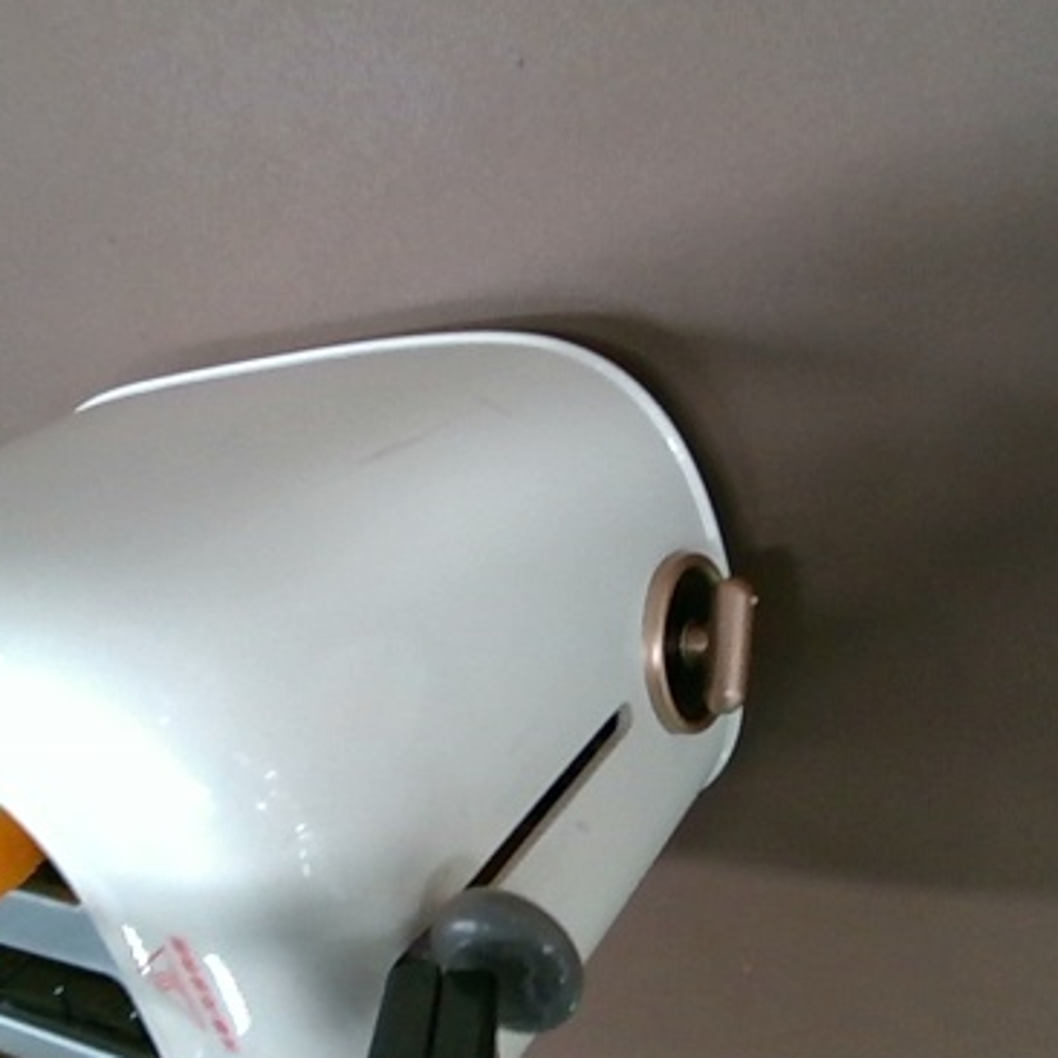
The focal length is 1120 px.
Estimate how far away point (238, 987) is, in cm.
16.6
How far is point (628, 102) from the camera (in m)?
0.237
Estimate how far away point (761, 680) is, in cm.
29.2
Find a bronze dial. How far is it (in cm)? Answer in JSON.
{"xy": [698, 648], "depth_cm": 24.0}
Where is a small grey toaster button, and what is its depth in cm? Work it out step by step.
Position in the image: (513, 961)
Endpoints: (451, 900), (572, 1017)
Apparent span = √((572 − 451)² + (1017 − 900)²) = 168 px
Real span ≈ 2.3 cm
Depth = focal length × real span / apparent span = 1120 × 2.3 / 168 = 15.3 cm
